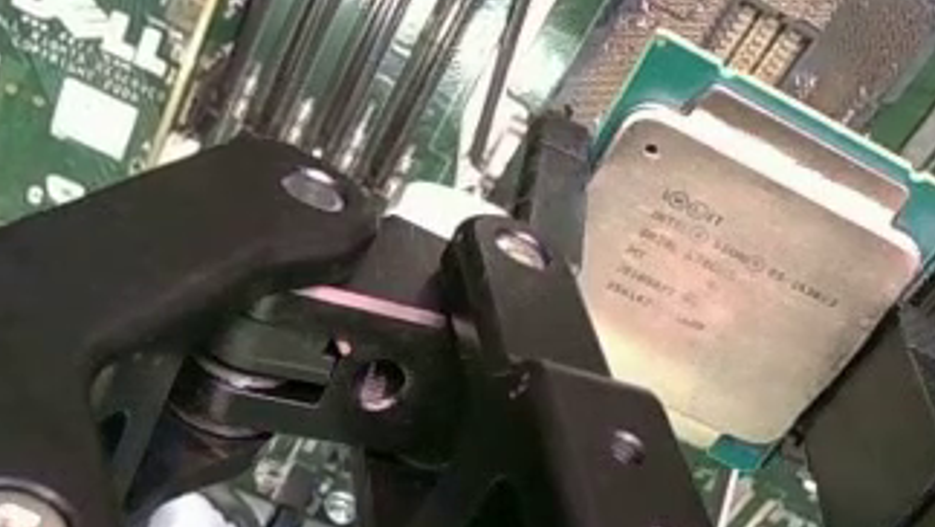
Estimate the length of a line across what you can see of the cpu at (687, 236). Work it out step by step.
Real size ≈ 4.2 cm
Opposite edges: (588, 180), (865, 338)
Size in pixels = √((865 − 588)² + (338 − 180)²) = 319 px
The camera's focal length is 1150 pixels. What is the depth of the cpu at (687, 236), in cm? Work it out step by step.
Depth = focal length × real size ÷ size in pixels = 1150 × 4.2 ÷ 319 = 15.1 cm
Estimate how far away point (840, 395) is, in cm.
15.5
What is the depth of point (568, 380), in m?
0.092
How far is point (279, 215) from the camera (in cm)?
10.2
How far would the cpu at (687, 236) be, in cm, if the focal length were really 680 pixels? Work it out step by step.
Depth = focal length × real size ÷ size in pixels = 680 × 4.2 ÷ 319 = 9.0 cm
